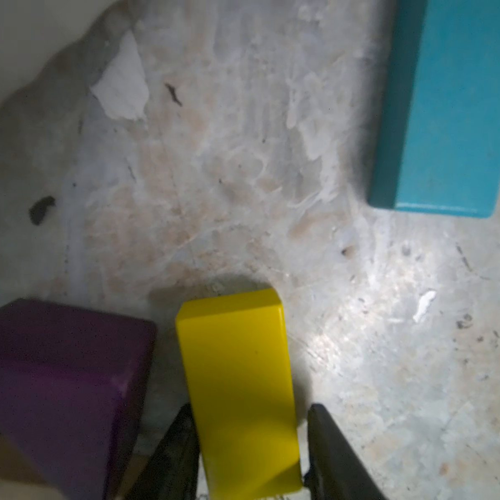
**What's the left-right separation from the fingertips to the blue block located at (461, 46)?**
50 mm right.

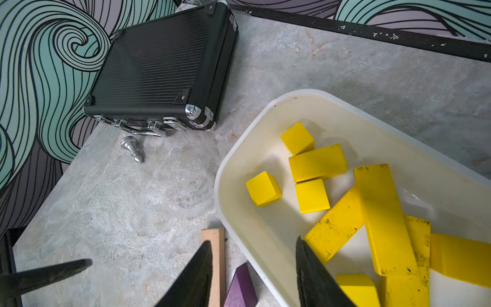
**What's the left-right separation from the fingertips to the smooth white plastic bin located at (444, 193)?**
167 mm right.

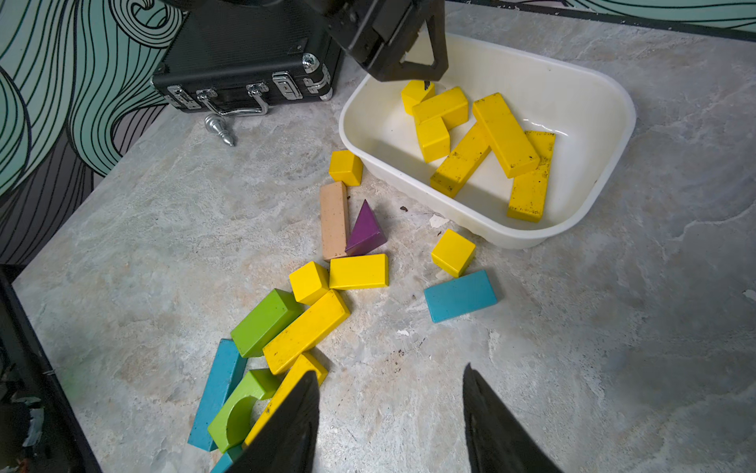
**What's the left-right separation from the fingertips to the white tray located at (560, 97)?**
169 mm right.

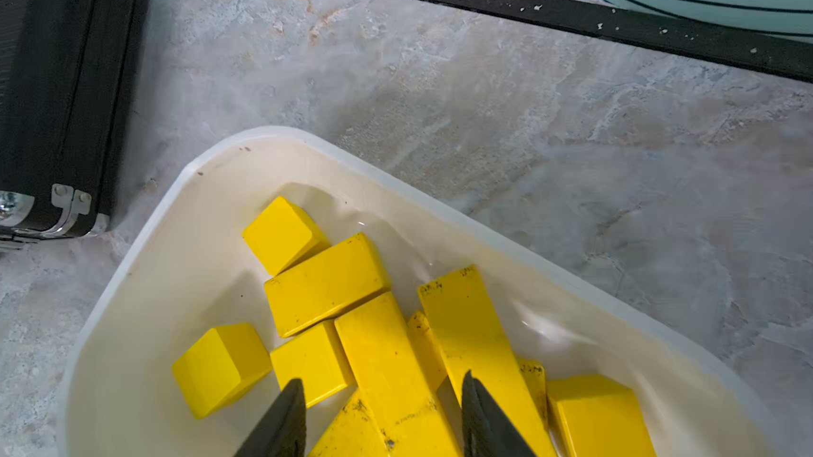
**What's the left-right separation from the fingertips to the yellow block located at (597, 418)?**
87 mm right.

